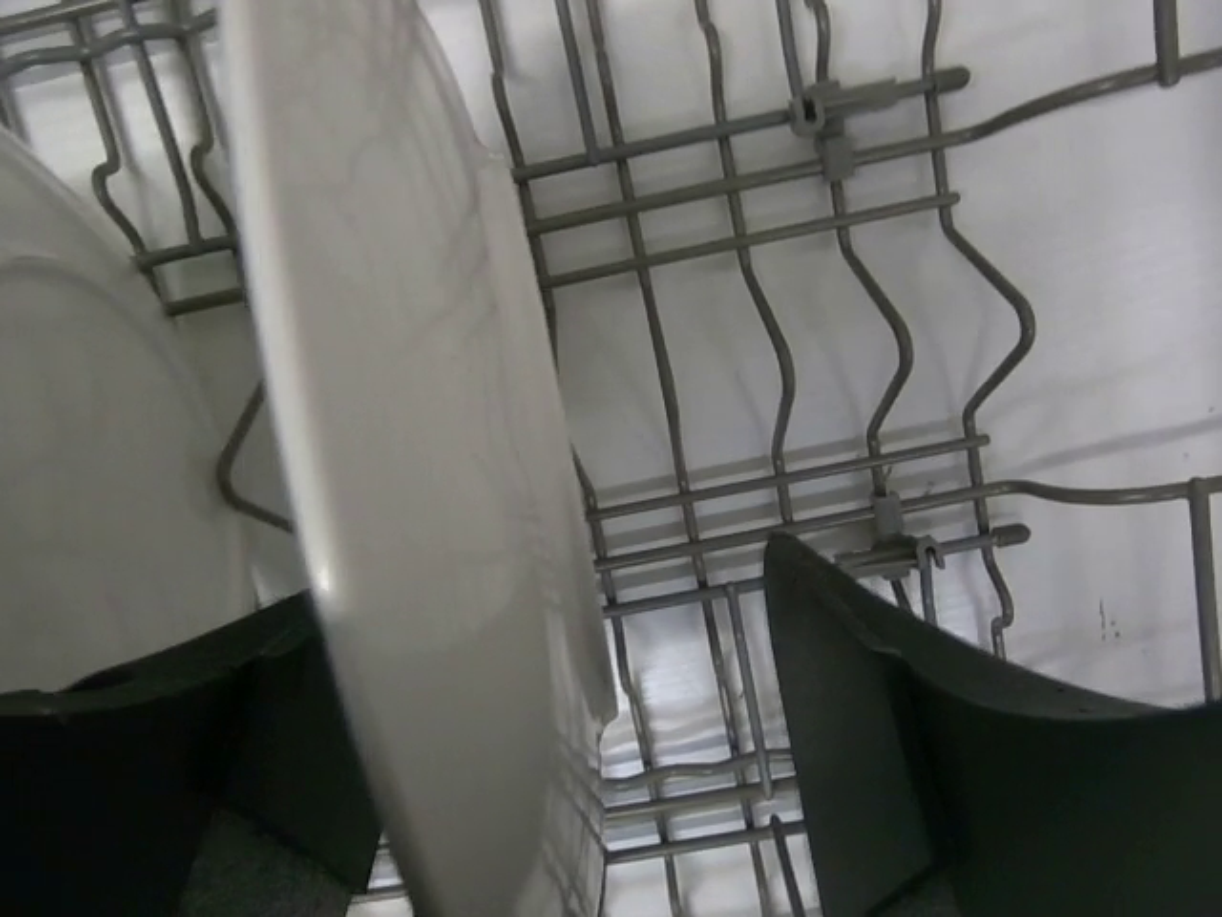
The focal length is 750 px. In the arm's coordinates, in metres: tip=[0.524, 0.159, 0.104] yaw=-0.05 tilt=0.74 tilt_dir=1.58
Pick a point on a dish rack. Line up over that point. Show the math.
Dish rack: at (676, 539)
Going straight down, the gripper lands at: (623, 480)
Offset right in the image ≈ 0.016 m
Offset up in the image ≈ -0.018 m
Image right, in the arm's axes = (cos(yaw), sin(yaw)) = (cos(-0.05), sin(-0.05)) = (0.999, -0.050)
Image up, in the arm's axes = (-sin(yaw), cos(yaw)) = (0.050, 0.999)
Move = offset right · image right + offset up · image up = 0.016 · (0.999, -0.050) + (-0.018) · (0.050, 0.999) = (0.015, -0.019) m
Goal = tip + move = (0.524, 0.159) + (0.015, -0.019) = (0.539, 0.140) m
Length of the move = √(0.015² + (-0.019)²) = 0.024 m
Lined up already (within 0.02 m)? 0.024 ≥ 0.02, so no
